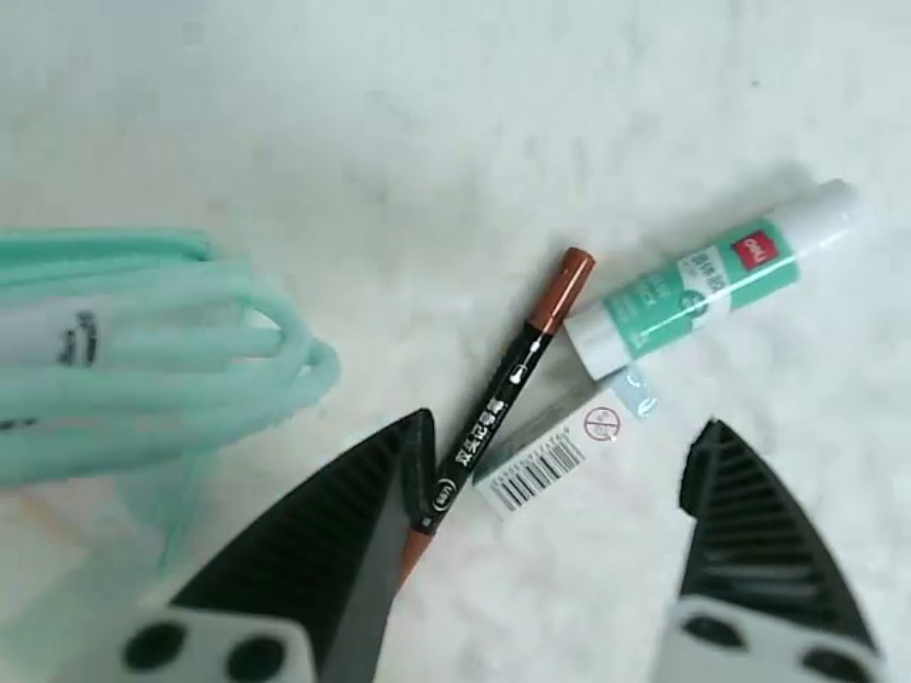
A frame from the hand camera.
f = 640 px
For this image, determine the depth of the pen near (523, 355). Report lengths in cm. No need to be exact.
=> 21 centimeters
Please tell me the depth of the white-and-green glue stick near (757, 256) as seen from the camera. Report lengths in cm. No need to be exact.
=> 19 centimeters
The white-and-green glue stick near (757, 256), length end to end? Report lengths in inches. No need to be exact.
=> 4 inches
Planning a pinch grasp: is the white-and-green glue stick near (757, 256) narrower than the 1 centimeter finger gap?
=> nope
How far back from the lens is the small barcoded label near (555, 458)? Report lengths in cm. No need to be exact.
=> 21 centimeters
